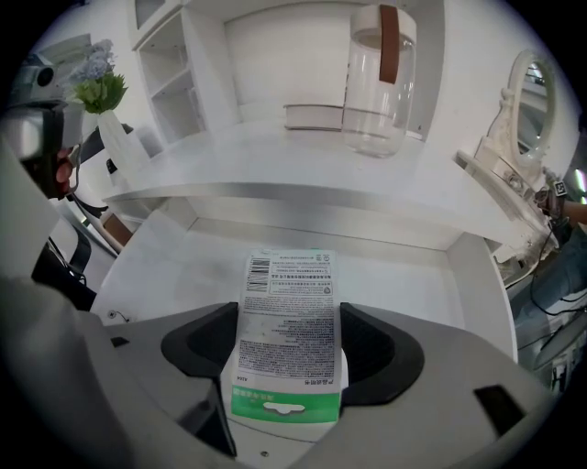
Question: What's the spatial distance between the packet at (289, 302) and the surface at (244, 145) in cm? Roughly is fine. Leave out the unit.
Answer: 25

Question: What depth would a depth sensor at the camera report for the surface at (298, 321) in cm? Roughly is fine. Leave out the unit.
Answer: 8

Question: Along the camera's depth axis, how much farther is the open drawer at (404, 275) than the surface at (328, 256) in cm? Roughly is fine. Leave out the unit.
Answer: 8

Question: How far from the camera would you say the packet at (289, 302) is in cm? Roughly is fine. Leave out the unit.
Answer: 9

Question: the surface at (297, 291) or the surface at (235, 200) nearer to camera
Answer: surface at (297, 291)

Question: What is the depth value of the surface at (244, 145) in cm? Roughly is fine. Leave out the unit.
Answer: 21

